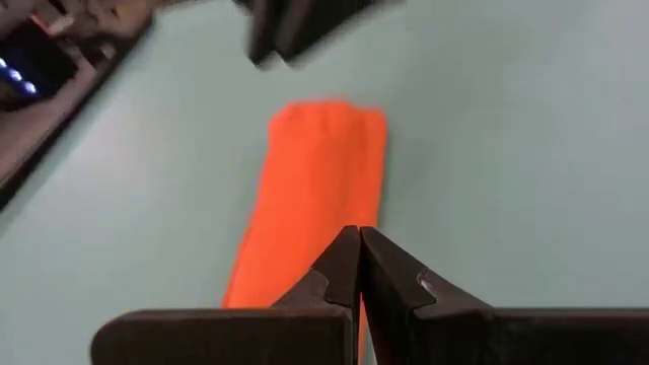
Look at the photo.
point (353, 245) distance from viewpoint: 89 mm
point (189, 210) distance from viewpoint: 273 mm
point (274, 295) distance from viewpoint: 189 mm
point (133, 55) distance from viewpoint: 557 mm
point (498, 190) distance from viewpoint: 198 mm
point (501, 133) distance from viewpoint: 226 mm
